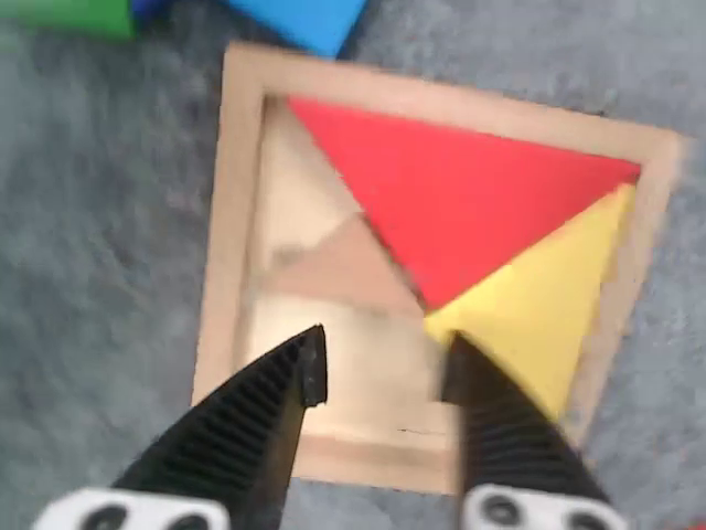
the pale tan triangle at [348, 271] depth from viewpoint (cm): 13.4
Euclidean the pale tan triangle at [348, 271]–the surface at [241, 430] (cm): 5.5
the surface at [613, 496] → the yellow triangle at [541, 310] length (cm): 8.7
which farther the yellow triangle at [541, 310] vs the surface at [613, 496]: surface at [613, 496]
